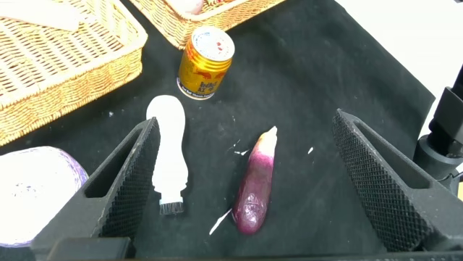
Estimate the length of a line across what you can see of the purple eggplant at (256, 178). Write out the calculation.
Physical size ≈ 3.6 cm
Endpoints: (244, 175), (271, 183)
Apparent size = √((271 - 244)² + (183 - 175)²) = 28 px
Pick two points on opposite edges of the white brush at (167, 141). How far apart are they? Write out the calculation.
Physical size ≈ 14.9 cm
Endpoints: (163, 95), (174, 213)
Apparent size = √((174 - 163)² + (213 - 95)²) = 119 px
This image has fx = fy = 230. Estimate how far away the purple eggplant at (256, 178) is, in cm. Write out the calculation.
Distance from the camera = focal length × physical size / apparent size = 230 × 3.6 / 28 = 29.6 cm
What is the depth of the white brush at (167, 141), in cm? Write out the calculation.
Distance from the camera = focal length × physical size / apparent size = 230 × 14.9 / 119 = 28.8 cm
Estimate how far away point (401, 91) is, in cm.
59.7
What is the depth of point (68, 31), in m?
0.33
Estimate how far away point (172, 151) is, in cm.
28.3
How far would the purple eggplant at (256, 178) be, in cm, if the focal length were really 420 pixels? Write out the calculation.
Distance from the camera = focal length × physical size / apparent size = 420 × 3.6 / 28 = 54.0 cm
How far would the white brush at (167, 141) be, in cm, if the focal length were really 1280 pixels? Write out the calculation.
Distance from the camera = focal length × physical size / apparent size = 1280 × 14.9 / 119 = 160.3 cm
